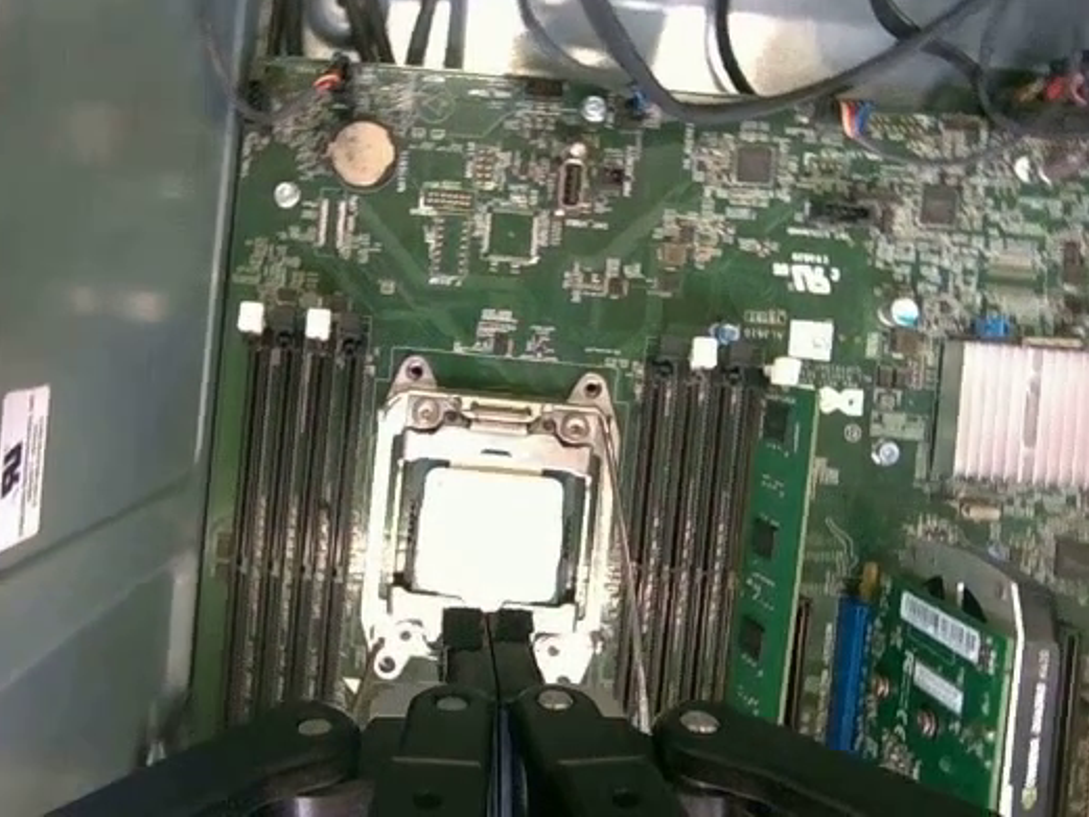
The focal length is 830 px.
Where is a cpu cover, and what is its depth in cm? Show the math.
Position in the image: (488, 425)
Edges: (369, 515), (623, 535)
Size in pixels = sqrt((623 - 369)^2 + (535 - 515)^2) = 255 px
Real size ≈ 8.0 cm
Depth = focal length * real size / size in pixels = 830 * 8.0 / 255 = 26.0 cm
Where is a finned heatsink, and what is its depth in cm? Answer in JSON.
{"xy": [1029, 410], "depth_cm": 24.5}
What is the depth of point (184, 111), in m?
0.22
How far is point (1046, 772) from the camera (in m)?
0.19
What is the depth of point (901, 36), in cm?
24.7
